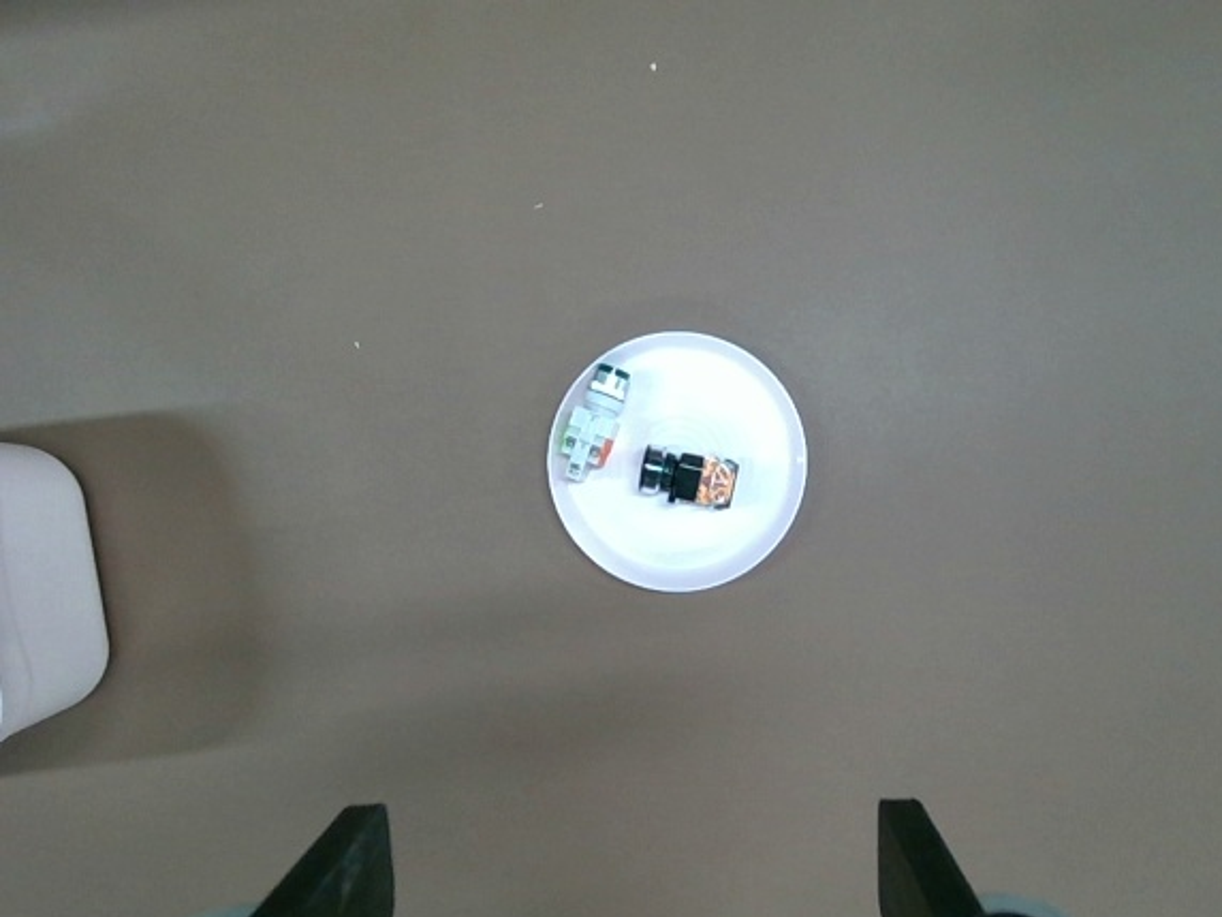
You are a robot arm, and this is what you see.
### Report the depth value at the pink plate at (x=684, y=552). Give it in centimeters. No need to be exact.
Close to 61 cm.

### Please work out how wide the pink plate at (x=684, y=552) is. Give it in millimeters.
It measures about 184 mm.

